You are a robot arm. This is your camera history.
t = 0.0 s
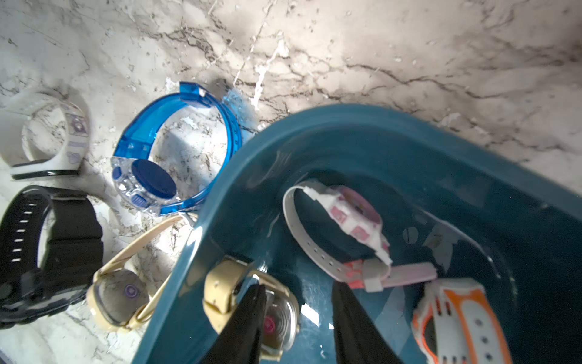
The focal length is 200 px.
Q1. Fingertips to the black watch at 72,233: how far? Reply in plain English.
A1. 15.1 cm away.

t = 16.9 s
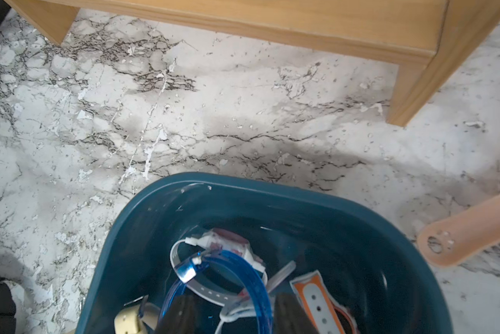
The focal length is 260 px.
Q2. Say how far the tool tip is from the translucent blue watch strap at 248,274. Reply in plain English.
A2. Roughly 5.5 cm.

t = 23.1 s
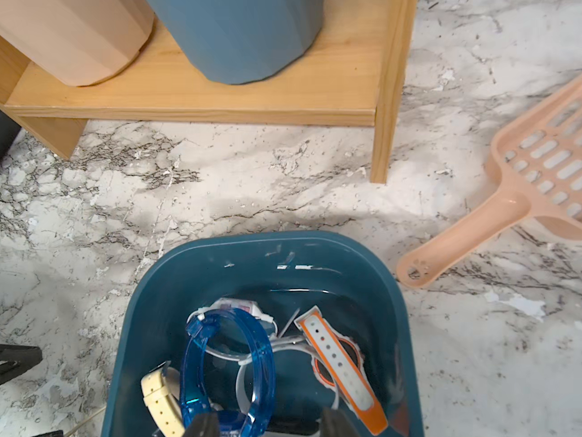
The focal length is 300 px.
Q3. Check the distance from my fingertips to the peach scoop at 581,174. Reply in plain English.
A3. The peach scoop at 581,174 is 27.3 cm away.

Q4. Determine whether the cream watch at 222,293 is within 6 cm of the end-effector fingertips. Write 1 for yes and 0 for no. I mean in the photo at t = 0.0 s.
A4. 1

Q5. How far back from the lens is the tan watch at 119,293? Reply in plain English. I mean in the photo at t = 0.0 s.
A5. I'd say 13.3 cm.

